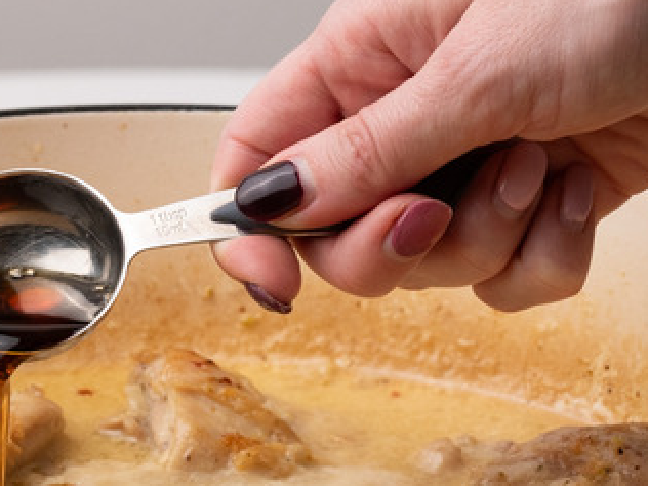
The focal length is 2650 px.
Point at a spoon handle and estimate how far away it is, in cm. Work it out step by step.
Location: (234, 222)
Opposite edges: (128, 234), (509, 144)
Apparent size = √((509 − 128)² + (234 − 144)²) = 391 px
Physical size ≈ 8.6 cm
Distance from the camera = focal length × physical size / apparent size = 2650 × 8.6 / 391 = 58.3 cm
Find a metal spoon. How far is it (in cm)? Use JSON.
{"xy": [66, 253], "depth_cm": 59.8}
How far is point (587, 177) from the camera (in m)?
0.62
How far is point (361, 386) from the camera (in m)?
0.69
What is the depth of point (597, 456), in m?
0.59
